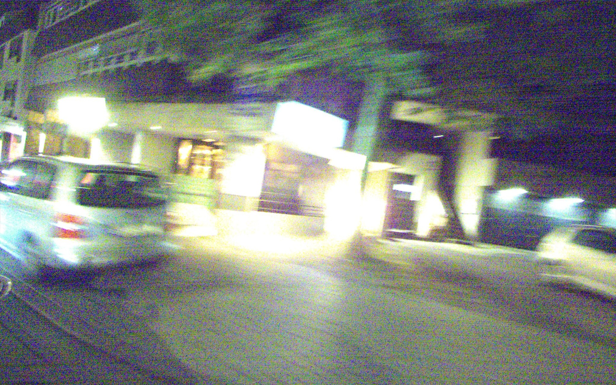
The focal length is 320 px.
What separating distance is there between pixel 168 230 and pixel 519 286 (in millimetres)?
7784

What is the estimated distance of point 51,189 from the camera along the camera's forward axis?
3984 millimetres

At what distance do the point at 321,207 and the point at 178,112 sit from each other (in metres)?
6.46

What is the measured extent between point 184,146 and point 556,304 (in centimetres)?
1239

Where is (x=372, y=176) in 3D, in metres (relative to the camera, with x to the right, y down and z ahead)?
(1.47, -0.56, 7.40)

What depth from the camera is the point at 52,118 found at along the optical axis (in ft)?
59.4

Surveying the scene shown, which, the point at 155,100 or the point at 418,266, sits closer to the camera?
the point at 418,266

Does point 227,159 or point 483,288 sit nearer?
point 483,288

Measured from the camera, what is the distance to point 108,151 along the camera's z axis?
13.9 metres

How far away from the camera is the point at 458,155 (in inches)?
670

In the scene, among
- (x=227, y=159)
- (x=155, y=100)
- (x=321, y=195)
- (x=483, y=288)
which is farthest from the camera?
(x=321, y=195)

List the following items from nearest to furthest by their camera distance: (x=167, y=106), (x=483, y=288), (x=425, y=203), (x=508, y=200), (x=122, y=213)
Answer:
(x=122, y=213)
(x=483, y=288)
(x=167, y=106)
(x=508, y=200)
(x=425, y=203)

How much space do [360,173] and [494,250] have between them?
881cm

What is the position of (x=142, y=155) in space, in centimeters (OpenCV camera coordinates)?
(-603, -159, 1141)

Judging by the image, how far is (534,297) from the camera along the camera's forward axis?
6.63 meters

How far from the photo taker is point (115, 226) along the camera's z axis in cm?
404

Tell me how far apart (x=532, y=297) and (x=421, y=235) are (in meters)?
9.75

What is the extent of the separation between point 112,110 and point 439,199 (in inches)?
595

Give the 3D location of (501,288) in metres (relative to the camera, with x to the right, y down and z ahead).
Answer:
(4.29, 1.88, 7.06)

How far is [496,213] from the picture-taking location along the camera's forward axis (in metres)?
14.2

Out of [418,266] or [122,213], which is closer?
[122,213]

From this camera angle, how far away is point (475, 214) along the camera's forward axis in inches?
559

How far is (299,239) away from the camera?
30.9 feet
